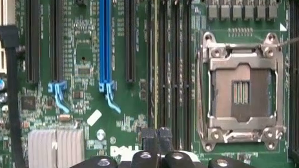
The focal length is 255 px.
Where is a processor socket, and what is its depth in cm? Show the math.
Pixel: (241, 92)
Opposite edges: (239, 44), (241, 141)
Size in the image = sqrt((241 - 239)^2 + (141 - 44)^2) = 97 px
True size ≈ 8.4 cm
Distance = focal length * true size / size in the image = 255 * 8.4 / 97 = 22.1 cm
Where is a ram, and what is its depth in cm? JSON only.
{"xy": [154, 59], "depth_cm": 21.8}
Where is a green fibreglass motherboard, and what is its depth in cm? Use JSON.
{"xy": [86, 53], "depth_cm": 21.9}
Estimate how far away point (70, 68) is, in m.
0.218
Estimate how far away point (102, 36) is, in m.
0.210
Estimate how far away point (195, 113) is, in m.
0.220
